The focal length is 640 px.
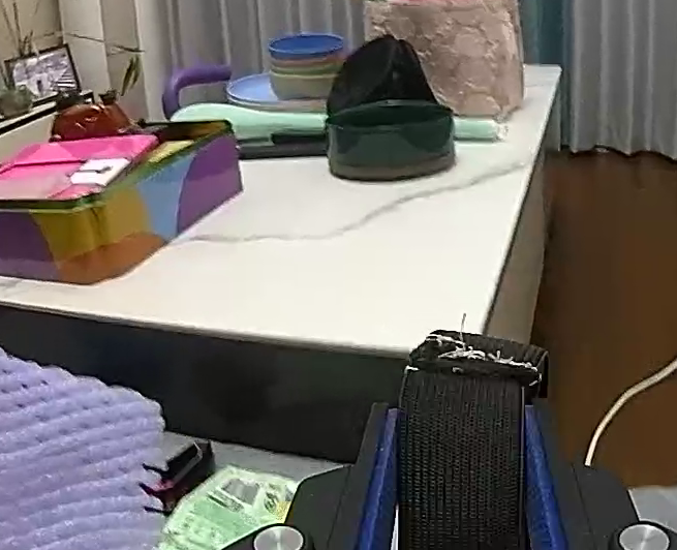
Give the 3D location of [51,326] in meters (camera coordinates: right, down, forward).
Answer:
(-0.237, 0.041, 0.481)

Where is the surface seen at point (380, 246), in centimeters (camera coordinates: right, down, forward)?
(3.3, -2.2, 50.0)

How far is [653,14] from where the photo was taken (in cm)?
177.1

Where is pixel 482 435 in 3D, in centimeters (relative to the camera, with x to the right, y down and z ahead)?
(2.5, 2.9, 10.9)

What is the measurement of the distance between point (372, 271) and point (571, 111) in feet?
6.03

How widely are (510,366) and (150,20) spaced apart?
2.29 m

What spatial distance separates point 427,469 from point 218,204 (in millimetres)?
554

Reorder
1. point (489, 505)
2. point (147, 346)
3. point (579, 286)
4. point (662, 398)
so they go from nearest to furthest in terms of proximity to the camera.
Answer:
1. point (489, 505)
2. point (147, 346)
3. point (662, 398)
4. point (579, 286)

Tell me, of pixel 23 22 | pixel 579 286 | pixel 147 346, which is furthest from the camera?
pixel 23 22

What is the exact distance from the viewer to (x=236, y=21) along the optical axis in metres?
2.27

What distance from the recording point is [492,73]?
0.84 meters

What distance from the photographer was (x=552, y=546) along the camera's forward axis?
74mm

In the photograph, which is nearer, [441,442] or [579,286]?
[441,442]

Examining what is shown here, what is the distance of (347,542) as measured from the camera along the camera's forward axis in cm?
7.9

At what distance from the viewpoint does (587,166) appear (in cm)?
195.5

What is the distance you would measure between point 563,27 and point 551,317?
1.23m

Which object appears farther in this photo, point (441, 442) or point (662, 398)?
point (662, 398)

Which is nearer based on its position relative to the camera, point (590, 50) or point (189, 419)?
point (189, 419)

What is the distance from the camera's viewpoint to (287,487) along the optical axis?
38.6 cm

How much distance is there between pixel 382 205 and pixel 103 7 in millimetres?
1782

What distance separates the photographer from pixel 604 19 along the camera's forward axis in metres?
1.85

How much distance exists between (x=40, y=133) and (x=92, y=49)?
1.376 feet

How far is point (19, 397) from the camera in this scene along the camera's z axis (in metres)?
0.23
